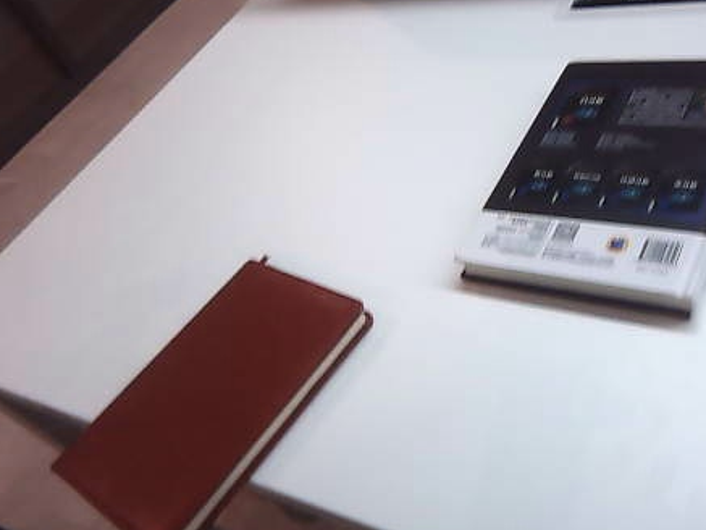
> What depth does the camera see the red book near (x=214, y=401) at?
About 0.532 meters
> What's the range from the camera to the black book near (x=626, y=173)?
About 0.547 meters
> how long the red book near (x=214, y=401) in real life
About 0.215 meters
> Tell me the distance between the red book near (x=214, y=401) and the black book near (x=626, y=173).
About 0.345 meters
